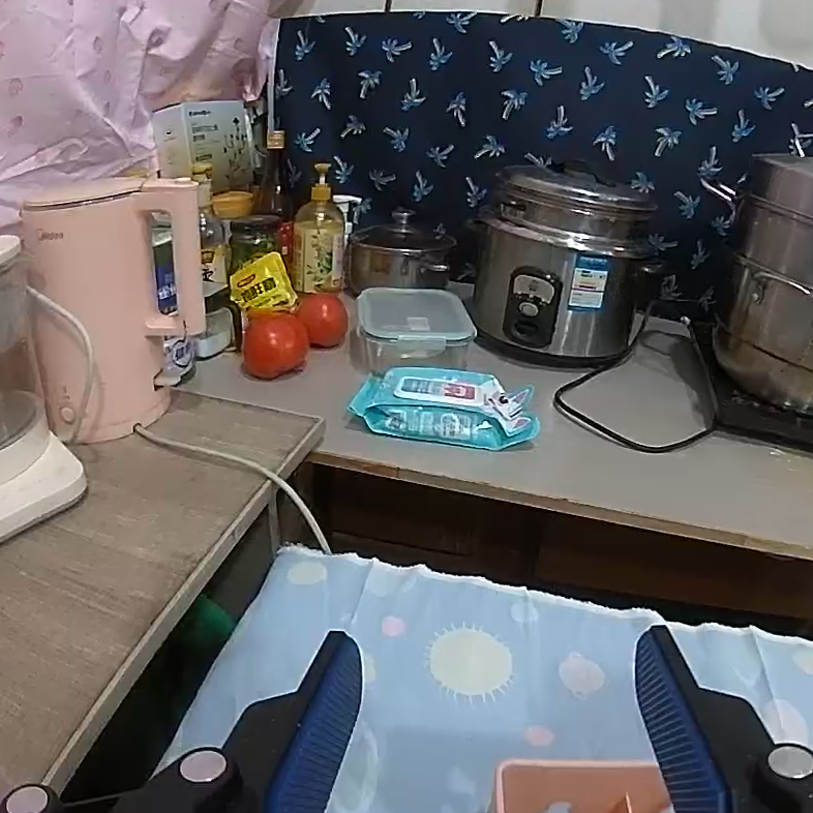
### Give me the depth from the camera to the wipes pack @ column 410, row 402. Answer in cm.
66.3 centimetres

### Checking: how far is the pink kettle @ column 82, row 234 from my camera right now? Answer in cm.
44.1 centimetres

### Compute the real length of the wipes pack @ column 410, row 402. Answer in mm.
199 millimetres

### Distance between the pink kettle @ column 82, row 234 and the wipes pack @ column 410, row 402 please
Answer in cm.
37.5 centimetres

